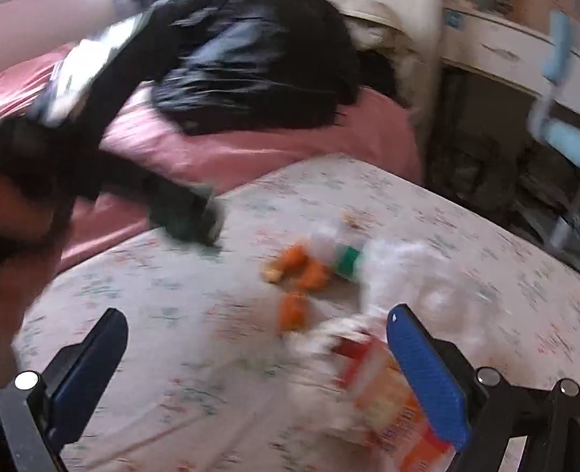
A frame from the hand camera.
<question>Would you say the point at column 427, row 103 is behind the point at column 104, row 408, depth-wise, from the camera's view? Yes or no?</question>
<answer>Yes.</answer>
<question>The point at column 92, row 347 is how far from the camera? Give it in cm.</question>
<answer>7.8 cm.</answer>
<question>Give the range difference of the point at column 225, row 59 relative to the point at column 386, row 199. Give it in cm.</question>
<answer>11.9 cm.</answer>
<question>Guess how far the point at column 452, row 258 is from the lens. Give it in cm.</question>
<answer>33.1 cm.</answer>
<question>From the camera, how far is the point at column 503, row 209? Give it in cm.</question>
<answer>117.8 cm.</answer>
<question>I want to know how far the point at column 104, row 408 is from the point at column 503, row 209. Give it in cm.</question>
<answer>146.0 cm.</answer>
